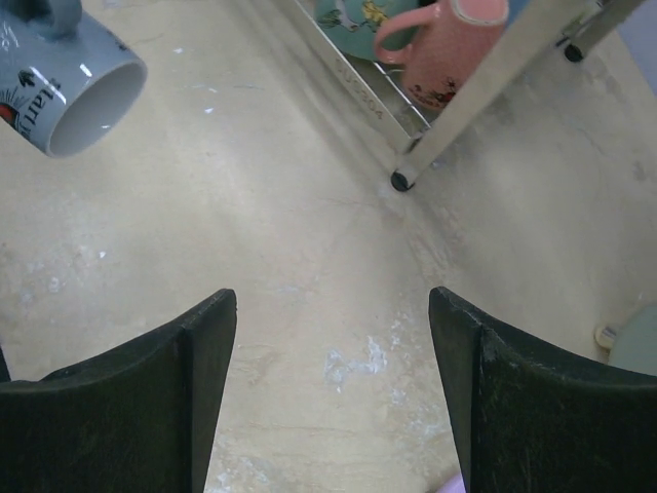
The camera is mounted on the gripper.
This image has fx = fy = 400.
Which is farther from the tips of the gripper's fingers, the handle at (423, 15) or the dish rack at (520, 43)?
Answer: The handle
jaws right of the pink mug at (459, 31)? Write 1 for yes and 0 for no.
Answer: 0
